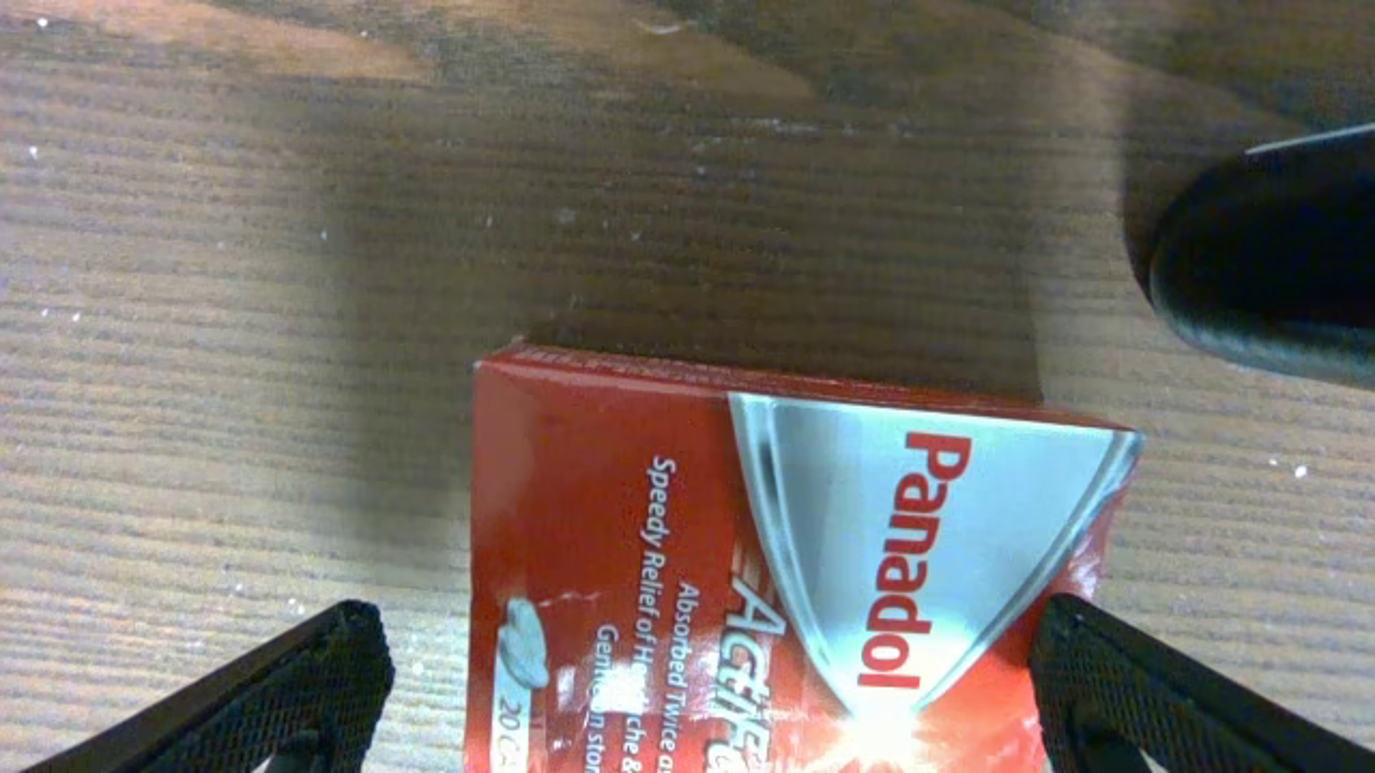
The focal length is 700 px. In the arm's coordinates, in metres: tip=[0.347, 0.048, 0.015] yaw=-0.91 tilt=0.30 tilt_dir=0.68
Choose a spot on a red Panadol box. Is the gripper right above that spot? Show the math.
Red Panadol box: at (776, 546)
Spot straight below the gripper: (686, 635)
Error right in the image ≈ 0.012 m
Error up in the image ≈ 0.014 m
Image right, in the arm's axes = (cos(yaw), sin(yaw)) = (cos(-0.91), sin(-0.91)) = (0.614, -0.790)
Image up, in the arm's axes = (-sin(yaw), cos(yaw)) = (0.790, 0.614)
Move = error right * image right + error up * image up = 0.012 * (0.614, -0.790) + 0.014 * (0.790, 0.614) = (0.018, -0.001) m
Target = tip + move = (0.347, 0.048) + (0.018, -0.001) = (0.365, 0.047) m
Length of the move = sqrt(0.018^2 + (-0.001)^2) = 0.018 m
Lined up (within 0.02 m)? 0.018 < 0.02, so yes
